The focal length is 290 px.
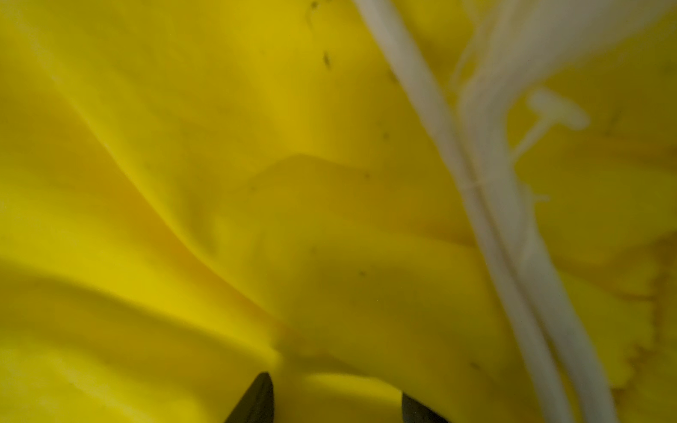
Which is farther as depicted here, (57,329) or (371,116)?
(57,329)

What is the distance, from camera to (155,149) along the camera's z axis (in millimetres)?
76

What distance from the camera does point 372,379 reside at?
0.091 m

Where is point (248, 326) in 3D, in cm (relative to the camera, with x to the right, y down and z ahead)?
(-3.0, 3.6, 9.4)

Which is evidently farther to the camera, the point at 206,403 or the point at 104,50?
the point at 206,403

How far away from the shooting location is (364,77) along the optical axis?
0.072 m

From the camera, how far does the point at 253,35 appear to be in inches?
2.85

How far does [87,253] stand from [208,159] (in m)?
0.051

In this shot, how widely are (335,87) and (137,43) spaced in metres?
0.050

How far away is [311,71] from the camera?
0.240 feet

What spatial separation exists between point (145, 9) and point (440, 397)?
0.117m

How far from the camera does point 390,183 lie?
80 millimetres

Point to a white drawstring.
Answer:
[492, 214]

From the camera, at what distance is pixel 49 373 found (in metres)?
0.098

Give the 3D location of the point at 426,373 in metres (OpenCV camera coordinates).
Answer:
(0.023, 0.041, 0.075)

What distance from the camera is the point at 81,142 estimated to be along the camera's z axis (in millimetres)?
84

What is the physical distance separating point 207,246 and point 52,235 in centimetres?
5.0
